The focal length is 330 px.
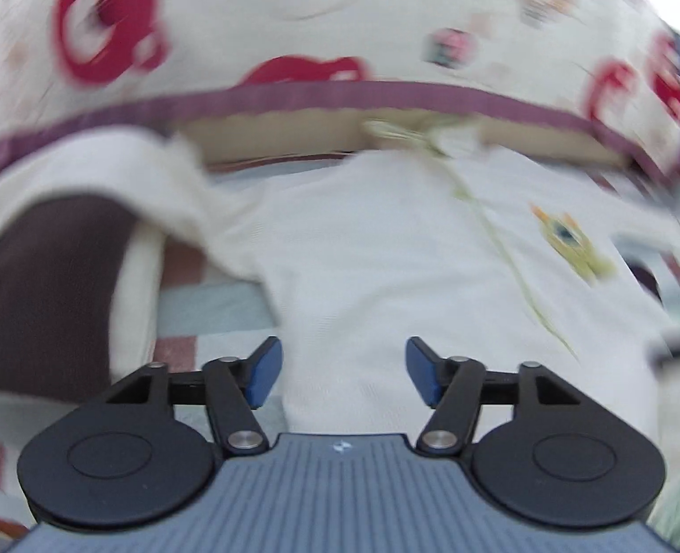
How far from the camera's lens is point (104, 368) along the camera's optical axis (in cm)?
17.7

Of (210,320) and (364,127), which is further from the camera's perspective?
(364,127)

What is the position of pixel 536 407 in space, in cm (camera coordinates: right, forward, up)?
(4.8, 6.7, -3.3)

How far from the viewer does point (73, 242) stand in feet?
0.616

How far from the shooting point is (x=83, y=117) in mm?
355

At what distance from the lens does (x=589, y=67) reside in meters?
0.427

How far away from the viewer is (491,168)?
1.594 ft

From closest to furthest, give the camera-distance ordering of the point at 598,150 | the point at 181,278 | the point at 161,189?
the point at 161,189, the point at 181,278, the point at 598,150

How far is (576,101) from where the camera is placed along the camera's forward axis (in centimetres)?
48.6

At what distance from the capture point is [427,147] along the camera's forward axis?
1.646 feet

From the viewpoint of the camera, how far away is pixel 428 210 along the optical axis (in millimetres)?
411

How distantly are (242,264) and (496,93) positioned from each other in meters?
0.500

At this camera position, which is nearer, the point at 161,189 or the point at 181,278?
the point at 161,189

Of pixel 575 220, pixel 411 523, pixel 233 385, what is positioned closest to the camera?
pixel 411 523

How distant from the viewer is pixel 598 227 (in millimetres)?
420

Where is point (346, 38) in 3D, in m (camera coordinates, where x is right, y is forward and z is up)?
(0.009, 0.380, 0.332)

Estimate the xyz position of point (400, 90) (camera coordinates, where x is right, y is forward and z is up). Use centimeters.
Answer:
(9.5, 45.4, 28.6)

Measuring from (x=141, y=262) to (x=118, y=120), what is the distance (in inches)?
11.78

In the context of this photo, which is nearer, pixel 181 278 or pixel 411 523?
pixel 411 523

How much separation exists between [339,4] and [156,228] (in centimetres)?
37.1

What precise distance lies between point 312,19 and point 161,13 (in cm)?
21.0

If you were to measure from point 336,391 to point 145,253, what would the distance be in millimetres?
211

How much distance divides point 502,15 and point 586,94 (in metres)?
0.277
